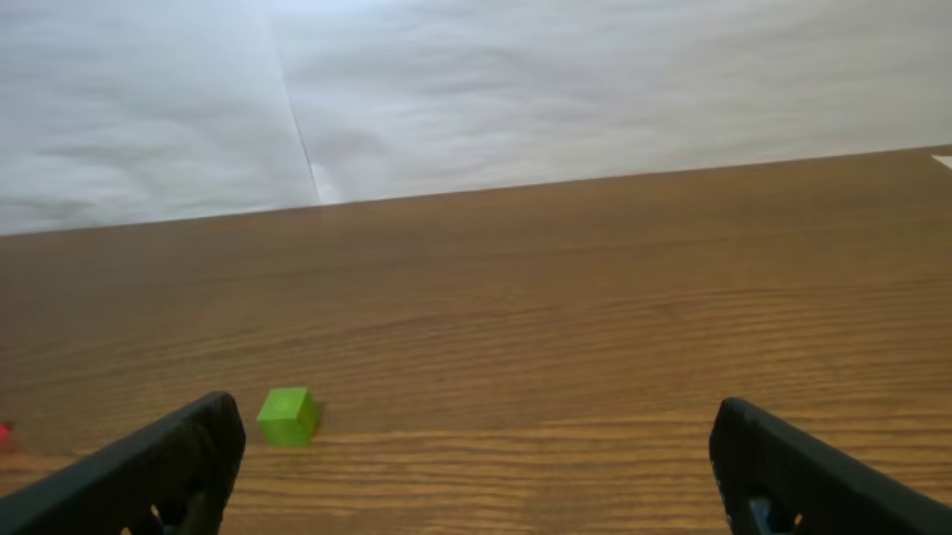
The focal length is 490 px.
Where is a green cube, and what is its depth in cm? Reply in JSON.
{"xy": [287, 413], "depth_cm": 31.5}
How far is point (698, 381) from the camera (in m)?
0.326
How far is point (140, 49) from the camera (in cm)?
56.1
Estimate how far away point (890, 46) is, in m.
0.544
